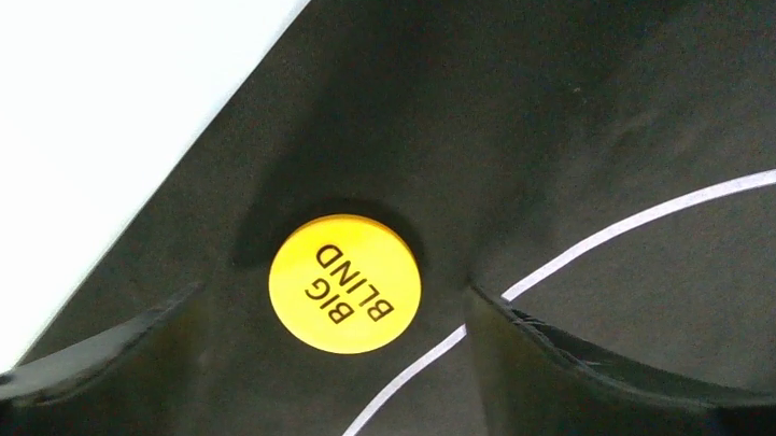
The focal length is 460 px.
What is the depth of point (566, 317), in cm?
15.8
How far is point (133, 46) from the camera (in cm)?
13.4
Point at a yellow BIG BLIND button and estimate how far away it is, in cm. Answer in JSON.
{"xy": [344, 272], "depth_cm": 15.1}
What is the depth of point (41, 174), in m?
0.15
